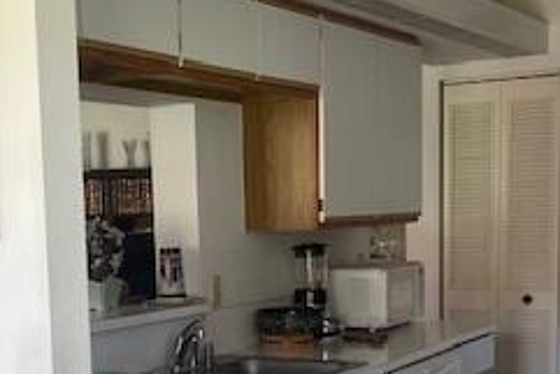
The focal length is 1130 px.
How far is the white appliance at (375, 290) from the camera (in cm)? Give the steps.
Endpoints: (329, 295), (423, 295)
Actual size ≈ 38.4 cm
Apparent size = 423 - 329 = 94 px
Depth = focal length * actual size / apparent size = 1130 * 38.4 / 94 = 461.6 cm
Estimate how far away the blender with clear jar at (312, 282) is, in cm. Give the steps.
Endpoints: (310, 242), (310, 312)
Actual size ≈ 28.6 cm
Apparent size = 312 - 242 = 70 px
Depth = focal length * actual size / apparent size = 1130 * 28.6 / 70 = 461.7 cm
